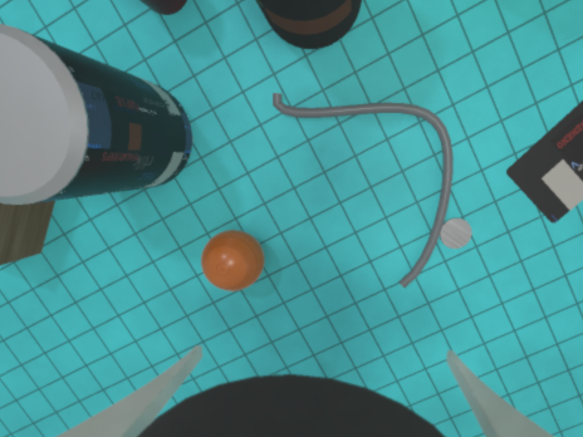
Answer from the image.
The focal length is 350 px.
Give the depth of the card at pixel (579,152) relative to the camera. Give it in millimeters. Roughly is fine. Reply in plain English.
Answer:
I'd estimate 219 millimetres.
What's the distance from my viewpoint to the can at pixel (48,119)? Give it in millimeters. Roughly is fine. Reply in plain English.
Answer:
Close to 158 millimetres.
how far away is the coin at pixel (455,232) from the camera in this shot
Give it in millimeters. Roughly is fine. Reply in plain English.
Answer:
The depth is 240 millimetres.
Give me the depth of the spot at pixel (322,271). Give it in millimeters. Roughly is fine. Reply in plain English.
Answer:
That's 264 millimetres.
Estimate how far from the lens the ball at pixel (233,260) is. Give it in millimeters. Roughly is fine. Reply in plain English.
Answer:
Close to 229 millimetres.
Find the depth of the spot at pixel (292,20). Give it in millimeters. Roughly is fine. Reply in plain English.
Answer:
About 190 millimetres.
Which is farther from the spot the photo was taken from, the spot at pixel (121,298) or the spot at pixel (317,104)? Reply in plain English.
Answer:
That's the spot at pixel (121,298).
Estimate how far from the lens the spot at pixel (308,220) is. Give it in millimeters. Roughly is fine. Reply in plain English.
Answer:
Depth: 259 millimetres.
